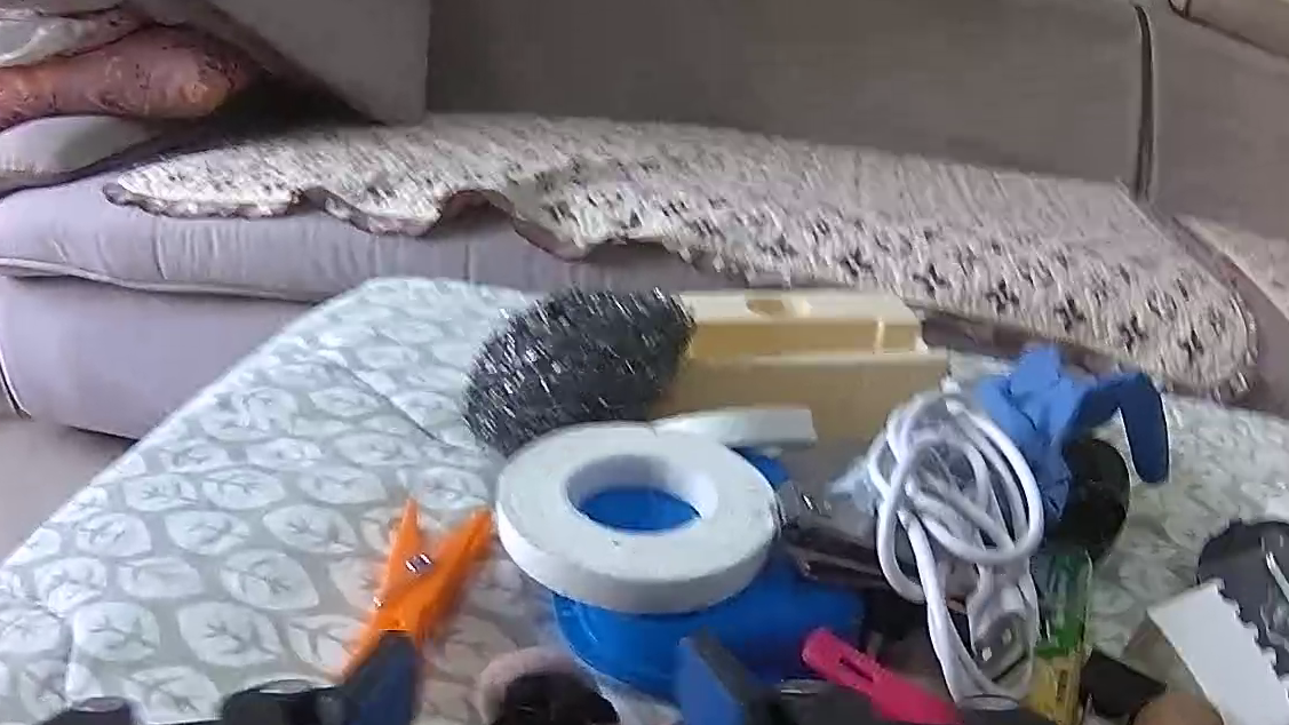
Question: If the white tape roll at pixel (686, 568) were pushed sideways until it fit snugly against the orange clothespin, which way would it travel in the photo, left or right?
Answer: left

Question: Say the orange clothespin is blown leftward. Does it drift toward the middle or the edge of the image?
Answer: the edge

